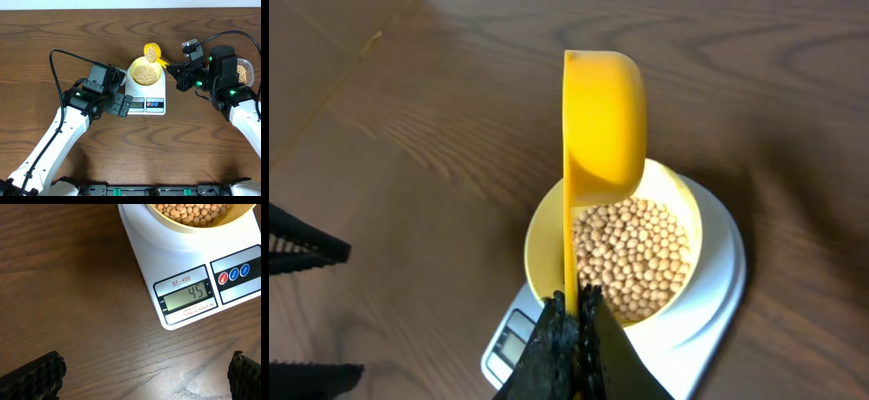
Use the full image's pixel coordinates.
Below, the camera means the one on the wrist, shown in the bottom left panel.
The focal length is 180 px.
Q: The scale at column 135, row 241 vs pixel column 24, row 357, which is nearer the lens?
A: the scale at column 135, row 241
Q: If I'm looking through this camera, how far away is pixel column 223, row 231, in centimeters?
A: ~19.7cm
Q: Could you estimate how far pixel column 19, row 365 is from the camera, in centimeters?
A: ~23.8cm
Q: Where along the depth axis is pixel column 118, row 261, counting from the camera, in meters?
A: ~0.229m
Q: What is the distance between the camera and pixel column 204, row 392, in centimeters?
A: ~22.7cm
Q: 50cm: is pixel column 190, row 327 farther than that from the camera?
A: no
